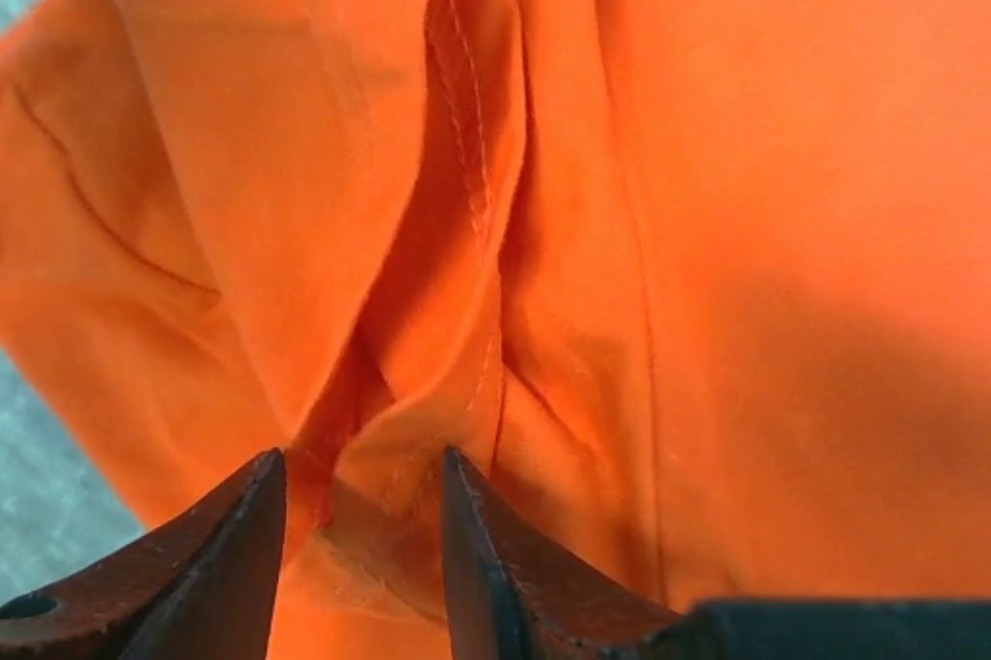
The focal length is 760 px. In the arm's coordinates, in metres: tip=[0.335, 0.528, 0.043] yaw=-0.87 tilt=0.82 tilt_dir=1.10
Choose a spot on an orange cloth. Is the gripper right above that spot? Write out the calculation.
Orange cloth: at (606, 206)
Spot straight below the gripper: (360, 471)
Offset right in the picture ≈ 0.044 m
Offset up in the picture ≈ 0.051 m
Picture right, in the arm's axes = (cos(yaw), sin(yaw)) = (cos(-0.87), sin(-0.87)) = (0.645, -0.764)
Picture up, in the arm's axes = (-sin(yaw), cos(yaw)) = (0.764, 0.645)
Move = offset right × picture right + offset up × picture up = 0.044 × (0.645, -0.764) + 0.051 × (0.764, 0.645) = (0.067, -0.001) m
New position = tip + move = (0.335, 0.528) + (0.067, -0.001) = (0.402, 0.527) m
Length of the move = √(0.067² + (-0.001)²) = 0.067 m
Lined up (within 0.02 m)? 0.067 ≥ 0.02, so no
